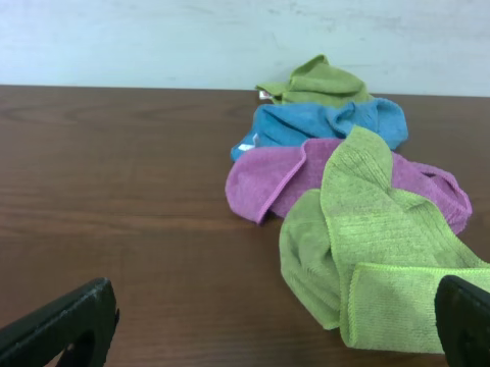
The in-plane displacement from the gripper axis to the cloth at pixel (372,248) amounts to 3.1 inches to the right and 3.3 inches down.
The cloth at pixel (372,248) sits 7.2 inches from the gripper's fingertips.
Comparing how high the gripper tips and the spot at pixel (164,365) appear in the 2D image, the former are higher.
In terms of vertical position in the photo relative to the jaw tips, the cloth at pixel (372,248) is further up.
